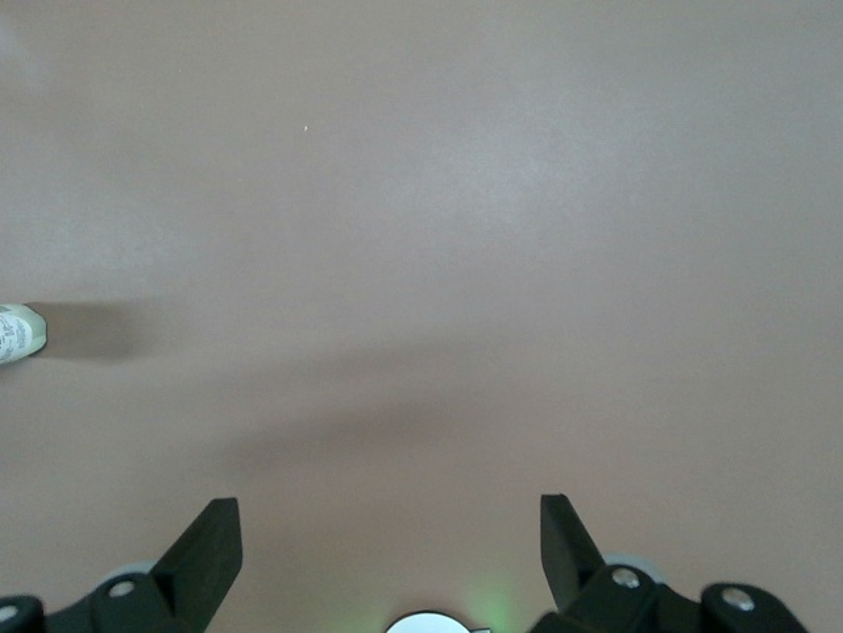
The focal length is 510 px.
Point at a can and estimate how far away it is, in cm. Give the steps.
Pixel: (20, 334)
Edge pixels: (23, 305), (23, 358)
Size in pixels = 358 - 305 = 53 px
True size ≈ 7.1 cm
Distance from the camera = focal length * true size / size in pixels = 510 * 7.1 / 53 = 68.3 cm
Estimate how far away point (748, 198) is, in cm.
63.8
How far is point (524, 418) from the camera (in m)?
0.685
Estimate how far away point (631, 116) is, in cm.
62.8
